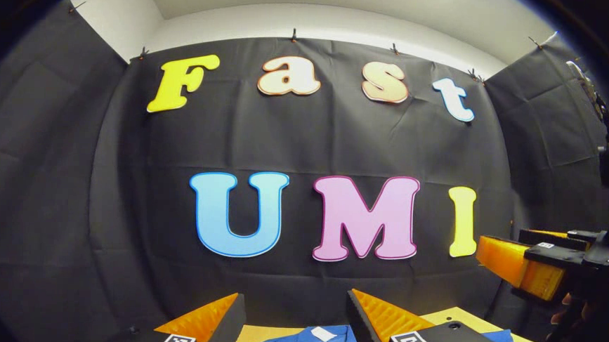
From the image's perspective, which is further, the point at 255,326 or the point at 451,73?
the point at 451,73

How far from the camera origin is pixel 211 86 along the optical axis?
74.9 cm

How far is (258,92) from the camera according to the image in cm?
75.4

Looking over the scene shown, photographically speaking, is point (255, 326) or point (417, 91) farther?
point (417, 91)

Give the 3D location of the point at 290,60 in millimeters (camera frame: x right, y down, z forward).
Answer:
(-49, -500, 793)

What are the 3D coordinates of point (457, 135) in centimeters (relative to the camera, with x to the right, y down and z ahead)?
(60.6, -18.5, 73.7)

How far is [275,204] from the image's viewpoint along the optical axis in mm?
681

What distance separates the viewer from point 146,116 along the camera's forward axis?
718 millimetres

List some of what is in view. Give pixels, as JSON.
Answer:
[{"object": "yellow-tan wooden tabletop", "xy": [469, 321]}, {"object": "small white neck label", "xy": [323, 334]}]

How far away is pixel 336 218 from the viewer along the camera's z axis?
672 millimetres

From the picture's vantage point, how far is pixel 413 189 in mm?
713

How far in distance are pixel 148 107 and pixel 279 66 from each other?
54.8cm

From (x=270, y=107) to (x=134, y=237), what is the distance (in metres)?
0.746

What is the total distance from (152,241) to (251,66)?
2.724ft

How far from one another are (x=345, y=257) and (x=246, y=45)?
3.324 feet

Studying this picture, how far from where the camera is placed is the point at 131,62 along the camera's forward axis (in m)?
0.741

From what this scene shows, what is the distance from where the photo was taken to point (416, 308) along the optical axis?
0.618 meters
